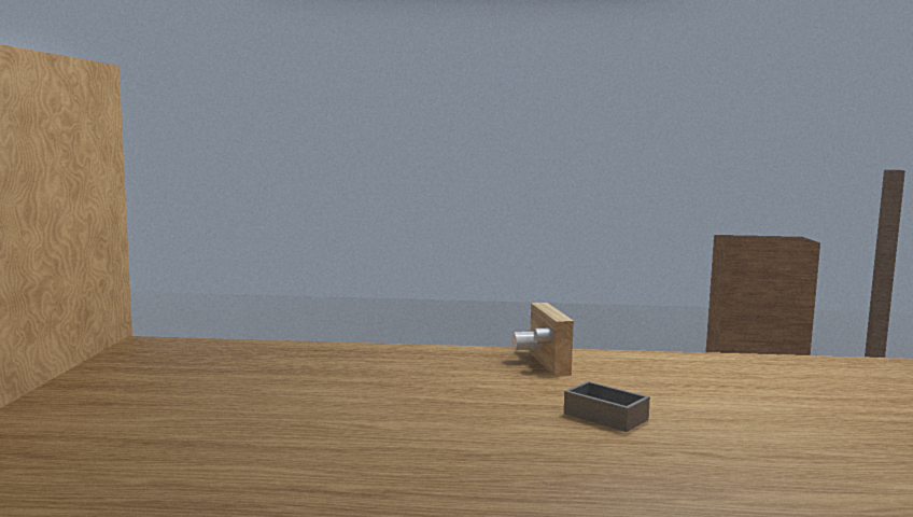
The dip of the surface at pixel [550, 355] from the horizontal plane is 90°.
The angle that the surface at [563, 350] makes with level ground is 90°.
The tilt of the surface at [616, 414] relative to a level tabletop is 90°.
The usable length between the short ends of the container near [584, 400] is 3 in.
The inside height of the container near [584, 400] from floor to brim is 1 in.
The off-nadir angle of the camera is 81°.
